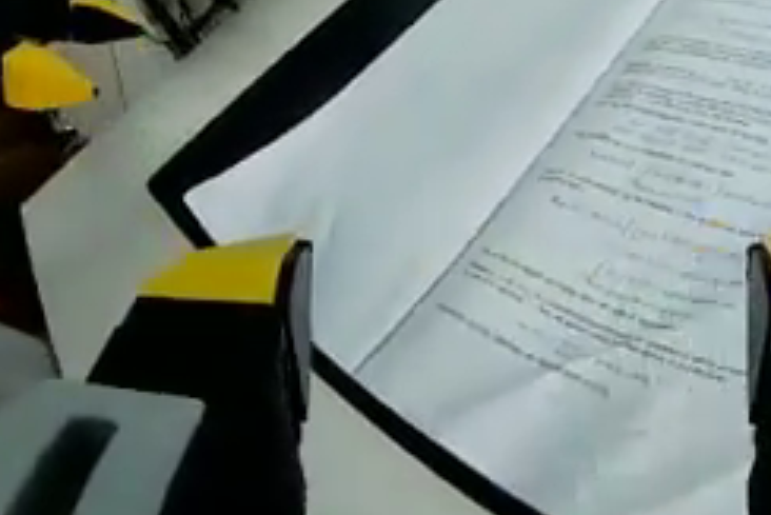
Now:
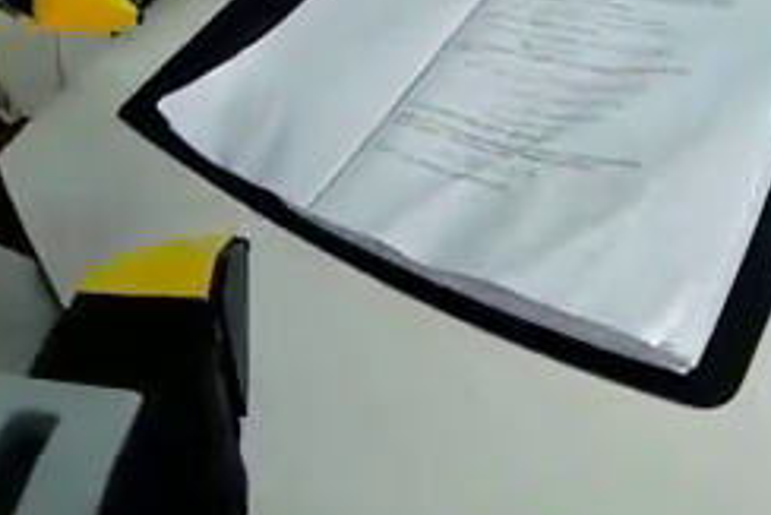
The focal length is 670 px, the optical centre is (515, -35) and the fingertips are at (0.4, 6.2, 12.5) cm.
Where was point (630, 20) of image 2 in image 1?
[768, 158]
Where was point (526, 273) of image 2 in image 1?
out of view
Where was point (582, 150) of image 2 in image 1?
[711, 351]
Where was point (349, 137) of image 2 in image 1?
[406, 284]
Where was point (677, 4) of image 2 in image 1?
out of view
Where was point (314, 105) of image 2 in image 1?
[367, 223]
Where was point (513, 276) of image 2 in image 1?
out of view
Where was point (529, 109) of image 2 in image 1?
[640, 278]
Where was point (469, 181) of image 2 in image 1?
[561, 376]
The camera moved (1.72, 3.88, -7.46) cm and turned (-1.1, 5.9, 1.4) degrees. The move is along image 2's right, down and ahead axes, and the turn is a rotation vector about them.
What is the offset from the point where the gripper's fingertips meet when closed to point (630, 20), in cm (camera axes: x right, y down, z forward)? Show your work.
In image 1: (768, 158)
Lens distortion: too large to triangulate
Depth ≈ 31.4 cm
Right of the camera = (x - centre x) · depth / focal length = (630 - 515) · 31.4 / 670 = 5.4 cm
Down from the camera = (y - centre y) · depth / focal length = (20 - (-35)) · 31.4 / 670 = 2.6 cm
From the fingertips = (right, down, depth) - fingertips = (5.4, 2.6, 31.4) - (0.4, 6.2, 12.5) = (5.0, -3.6, 18.9) cm
Between the fingers? no
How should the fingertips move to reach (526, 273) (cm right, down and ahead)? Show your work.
In image 1: out of view, so can't triangulate
Depth ≈ 20.9 cm
Right of the camera ≈ 0.4 cm
Down from the camera ≈ 10.4 cm
From the fingertips = (right, down, depth) - fingertips = (0.4, 10.4, 20.9) - (0.4, 6.2, 12.5) = (0.0, 4.2, 8.4) cm
Between the fingers? no
